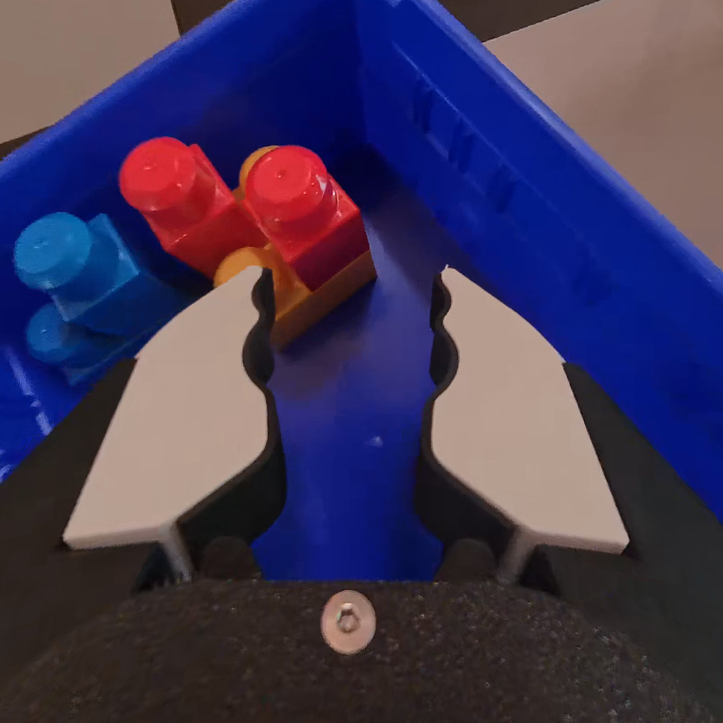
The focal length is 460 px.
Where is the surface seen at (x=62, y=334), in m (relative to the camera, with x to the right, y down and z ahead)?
(-0.117, -0.013, 0.178)

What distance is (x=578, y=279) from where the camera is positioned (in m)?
0.16

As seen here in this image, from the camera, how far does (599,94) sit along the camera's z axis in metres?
0.23

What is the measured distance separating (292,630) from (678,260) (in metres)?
0.12

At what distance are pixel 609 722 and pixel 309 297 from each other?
16.5 cm

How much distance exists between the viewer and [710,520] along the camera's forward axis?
0.07 metres

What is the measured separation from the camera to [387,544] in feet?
0.70

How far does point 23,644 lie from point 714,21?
1.152 feet

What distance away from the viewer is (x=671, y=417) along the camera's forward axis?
0.17 meters

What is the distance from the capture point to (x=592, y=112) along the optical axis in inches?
8.87

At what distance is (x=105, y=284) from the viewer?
158mm

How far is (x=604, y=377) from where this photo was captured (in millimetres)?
189

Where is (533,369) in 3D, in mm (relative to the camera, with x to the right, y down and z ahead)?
(34, 0, 92)

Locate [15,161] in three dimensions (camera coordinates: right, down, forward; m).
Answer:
(-0.114, -0.067, 0.143)

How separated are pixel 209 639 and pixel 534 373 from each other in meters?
0.07

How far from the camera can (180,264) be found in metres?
0.20
